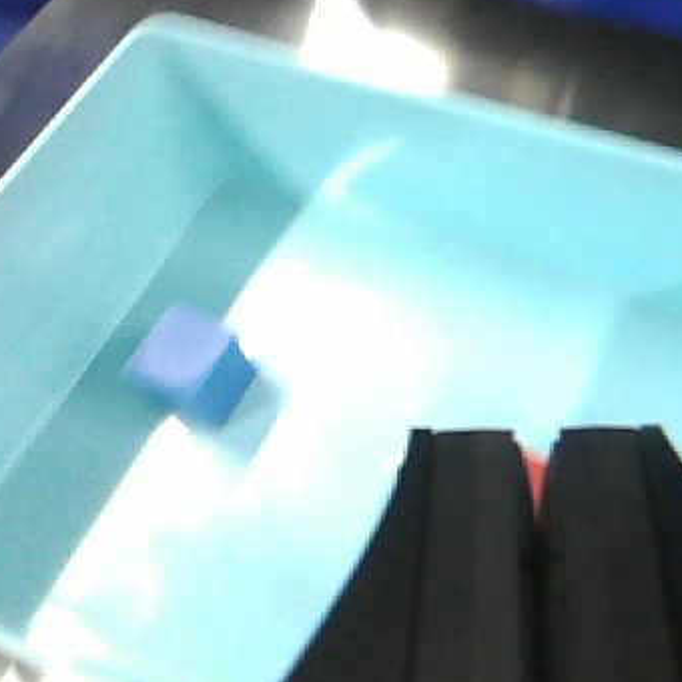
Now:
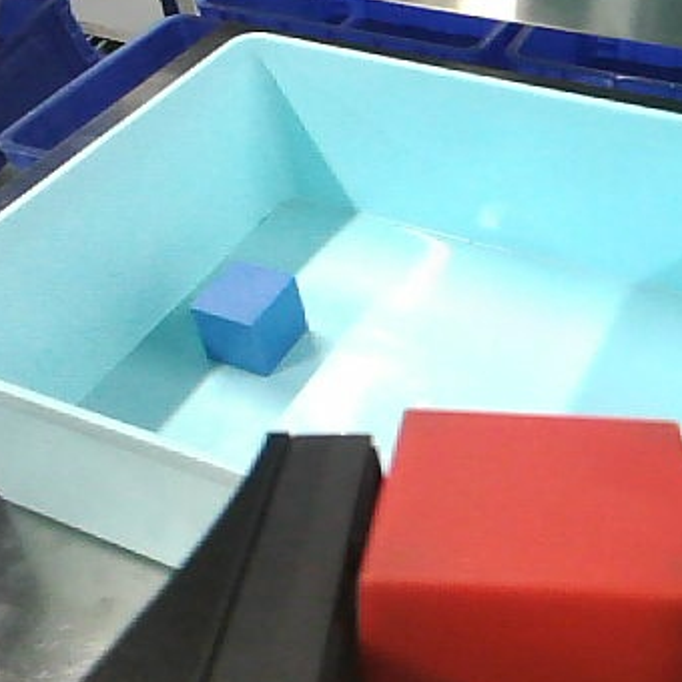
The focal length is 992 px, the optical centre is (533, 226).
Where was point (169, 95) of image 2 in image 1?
[65, 117]
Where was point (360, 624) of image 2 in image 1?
on the gripper
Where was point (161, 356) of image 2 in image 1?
[99, 403]
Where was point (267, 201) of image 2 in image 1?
[202, 191]
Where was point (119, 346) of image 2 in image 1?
[47, 400]
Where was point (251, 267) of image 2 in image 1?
[186, 319]
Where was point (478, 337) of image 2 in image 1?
[448, 378]
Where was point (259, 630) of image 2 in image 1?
on the gripper
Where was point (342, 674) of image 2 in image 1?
on the gripper
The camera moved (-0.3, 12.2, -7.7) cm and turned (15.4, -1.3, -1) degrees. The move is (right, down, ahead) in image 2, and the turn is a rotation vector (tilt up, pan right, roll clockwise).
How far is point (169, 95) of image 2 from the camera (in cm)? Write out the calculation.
In image 1: (65, 117)
Lens distortion: small
Corrected for the turn = (65, 117) rotated by (-15.4, 1.3, 1) degrees = (89, 377)
Disparity in y = 377 − 95 = 282 px
Pixels from centre = 377 − 226 = 151 px
Depth = (focal length × move down − pixels from centre × move ahead) / disparity = (992 × 12.2 − 151 × (-7.7)) / 282 = (12102.4 − (-1162.7)) / 282 = 13265.1 / 282 = 47.0 cm
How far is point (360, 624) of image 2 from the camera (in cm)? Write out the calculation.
In image 1: it moves with the camera, so can't triangulate
Depth by eye ≈ 9.0 cm
